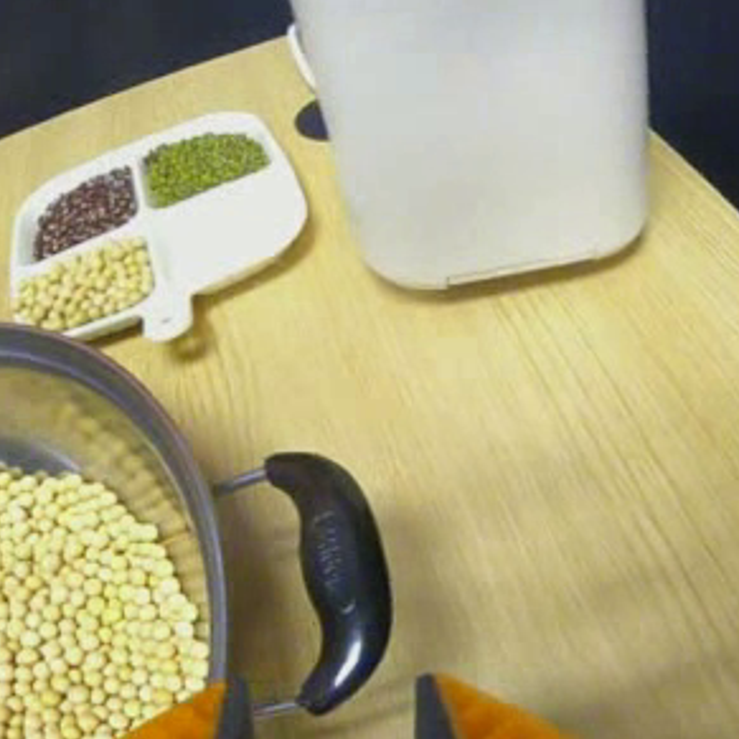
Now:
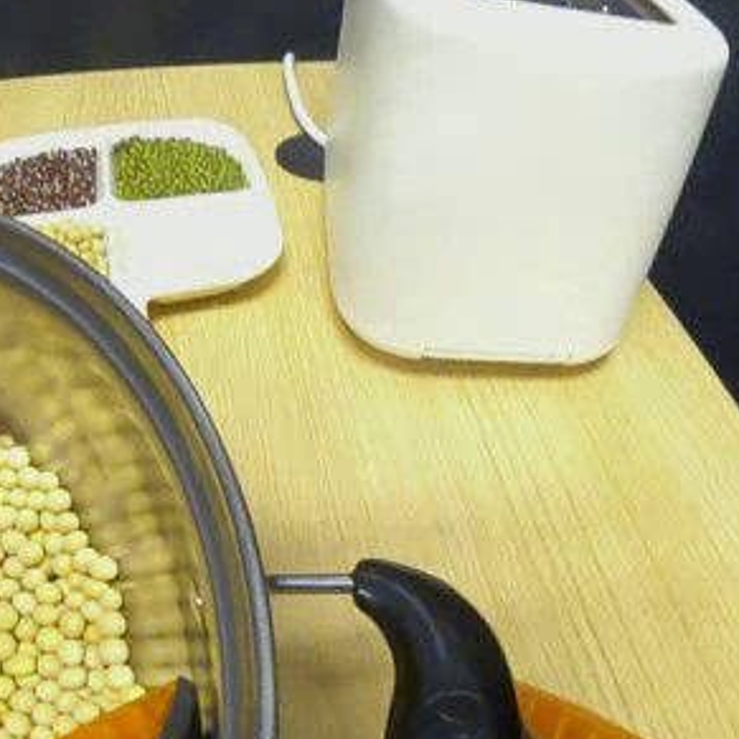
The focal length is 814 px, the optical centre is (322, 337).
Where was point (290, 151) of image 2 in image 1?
[307, 117]
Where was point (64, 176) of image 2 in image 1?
[105, 199]
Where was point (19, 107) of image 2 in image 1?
[54, 146]
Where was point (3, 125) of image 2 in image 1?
[44, 167]
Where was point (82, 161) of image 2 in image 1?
[118, 181]
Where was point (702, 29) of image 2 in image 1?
out of view
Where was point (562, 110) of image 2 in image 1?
[481, 24]
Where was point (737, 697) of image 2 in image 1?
out of view
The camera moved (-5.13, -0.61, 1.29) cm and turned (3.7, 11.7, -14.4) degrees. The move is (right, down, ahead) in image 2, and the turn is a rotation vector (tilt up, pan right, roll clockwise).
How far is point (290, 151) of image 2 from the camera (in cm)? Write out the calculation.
Same point in image 1: (307, 117)
Lens distortion: too large to triangulate
Estimated depth: about 46.6 cm
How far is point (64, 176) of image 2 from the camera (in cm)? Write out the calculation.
Same point in image 1: (105, 199)
Lens distortion: too large to triangulate
Estimated depth: about 41.4 cm
